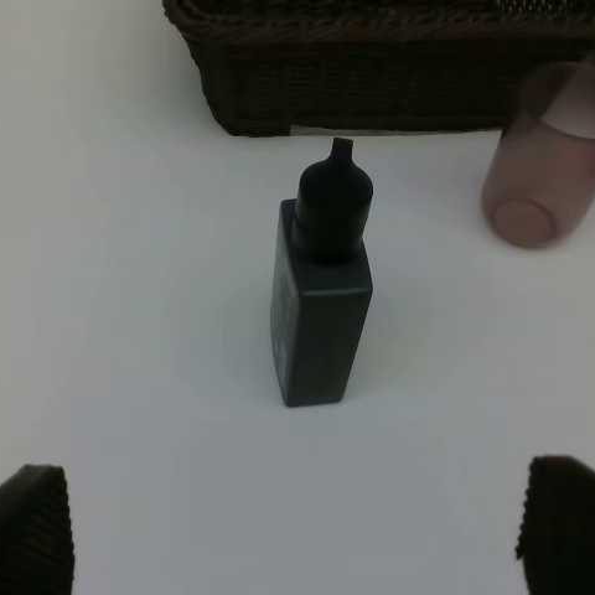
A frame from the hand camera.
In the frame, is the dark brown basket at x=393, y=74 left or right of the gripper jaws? right
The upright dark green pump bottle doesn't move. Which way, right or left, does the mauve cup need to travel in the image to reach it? left
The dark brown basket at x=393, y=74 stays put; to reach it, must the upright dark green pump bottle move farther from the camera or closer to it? farther
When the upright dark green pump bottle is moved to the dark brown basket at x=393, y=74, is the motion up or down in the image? up
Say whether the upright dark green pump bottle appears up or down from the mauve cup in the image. down
